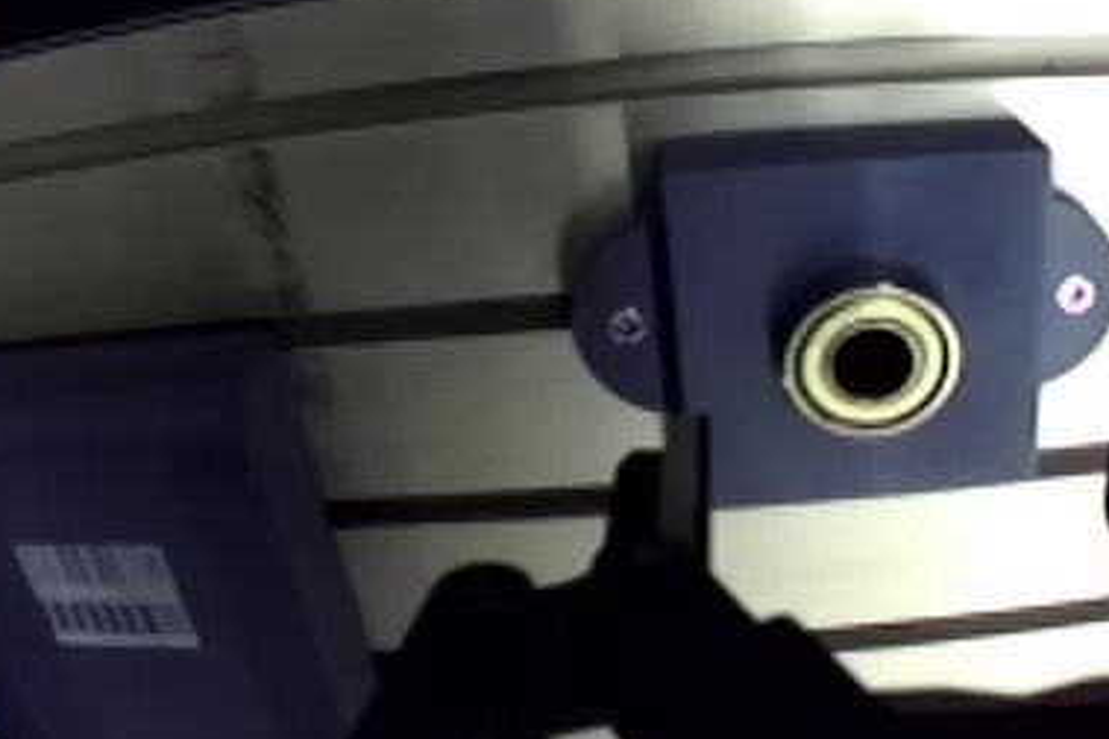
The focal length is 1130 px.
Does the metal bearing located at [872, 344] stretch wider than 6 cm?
no
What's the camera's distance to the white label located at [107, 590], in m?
0.269 m, roughly.
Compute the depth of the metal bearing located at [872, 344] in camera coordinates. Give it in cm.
Depth: 22.0 cm.
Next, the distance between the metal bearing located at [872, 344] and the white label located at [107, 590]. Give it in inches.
roughly 8.4 in
